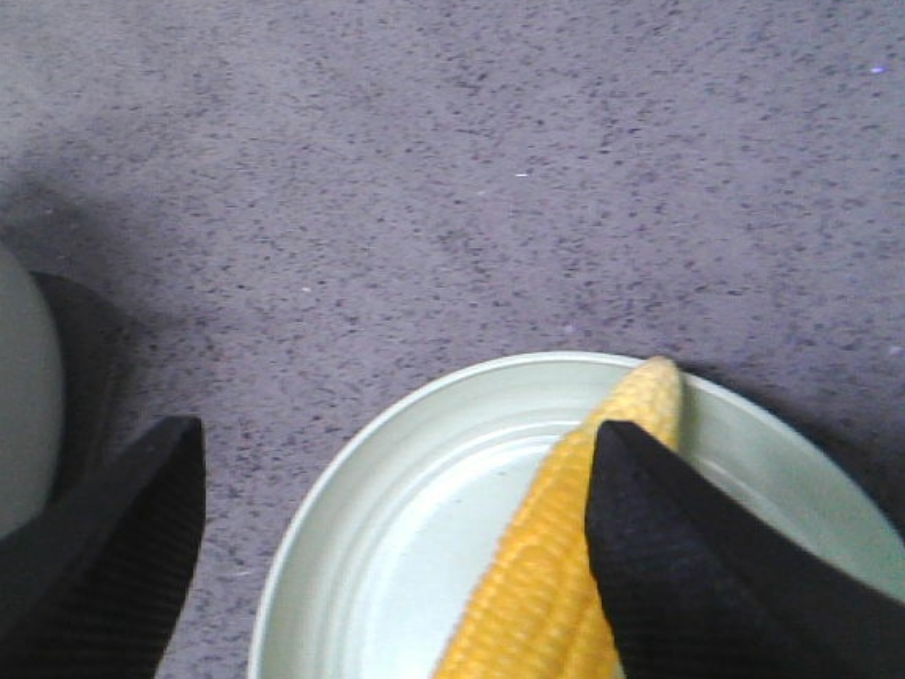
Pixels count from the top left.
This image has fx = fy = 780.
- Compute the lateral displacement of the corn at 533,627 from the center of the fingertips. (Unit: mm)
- 34 millimetres right or so.
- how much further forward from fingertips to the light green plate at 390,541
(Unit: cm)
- I'd say 11.7 centimetres.
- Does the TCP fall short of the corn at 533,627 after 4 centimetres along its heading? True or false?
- true
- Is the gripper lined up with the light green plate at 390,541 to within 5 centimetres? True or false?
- false
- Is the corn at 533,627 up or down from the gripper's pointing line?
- Move down.
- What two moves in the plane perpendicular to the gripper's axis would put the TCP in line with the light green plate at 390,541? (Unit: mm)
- You'd move 3 millimetres left and 108 millimetres down.
